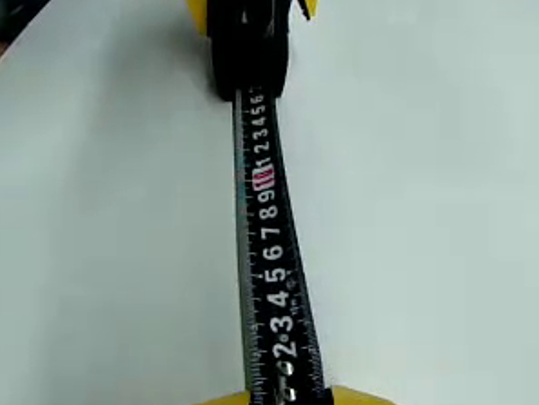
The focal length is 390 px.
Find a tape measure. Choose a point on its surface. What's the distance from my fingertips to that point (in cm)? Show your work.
Where the fingertips would meet: at (308, 388), depth ≈ 12.5 cm
Tape measure: at (284, 362), depth ≈ 12.2 cm
Ahead = object depth - fingertip depth = 12.2 - 12.5 = -0.3 cm
Right of the fingertips ≈ -0.8 cm
Down from the fingertips ≈ -1.1 cm
Distance = √(ahead² + right² + down²) = √((-0.3)² + (-0.8)² + (-1.1)²) = 1.4 cm
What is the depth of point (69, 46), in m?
0.292
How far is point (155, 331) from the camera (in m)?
0.141
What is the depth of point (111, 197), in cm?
18.2
